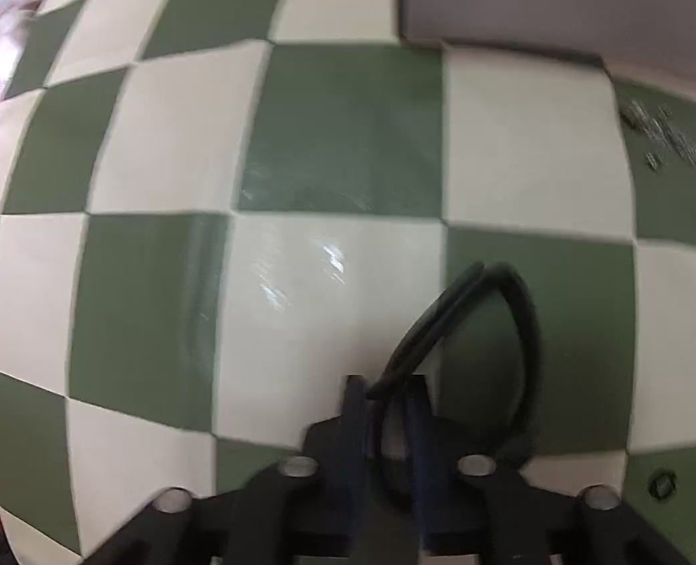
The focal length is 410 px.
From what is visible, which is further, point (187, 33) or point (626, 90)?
point (187, 33)

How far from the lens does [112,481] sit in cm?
13.5

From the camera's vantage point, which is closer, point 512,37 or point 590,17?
point 590,17

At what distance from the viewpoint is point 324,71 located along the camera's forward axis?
150 mm

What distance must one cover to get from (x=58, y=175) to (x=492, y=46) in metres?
0.21

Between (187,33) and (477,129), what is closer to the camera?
(477,129)

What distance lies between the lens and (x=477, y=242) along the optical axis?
134 millimetres

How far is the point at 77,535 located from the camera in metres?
0.13

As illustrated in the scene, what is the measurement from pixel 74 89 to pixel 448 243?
0.687 feet

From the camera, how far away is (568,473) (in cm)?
11.8

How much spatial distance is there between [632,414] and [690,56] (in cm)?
16.4

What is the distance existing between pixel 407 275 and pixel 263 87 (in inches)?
3.80

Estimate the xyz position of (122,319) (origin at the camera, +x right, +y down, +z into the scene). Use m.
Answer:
(-0.089, 0.014, 0.144)

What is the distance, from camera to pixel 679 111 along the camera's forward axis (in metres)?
0.13

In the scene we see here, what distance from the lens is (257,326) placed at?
5.42 inches

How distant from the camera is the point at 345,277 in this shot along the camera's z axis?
0.14 meters

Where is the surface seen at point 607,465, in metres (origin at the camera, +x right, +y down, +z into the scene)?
(0.093, 0.068, 0.116)

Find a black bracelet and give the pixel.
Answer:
(520, 321)
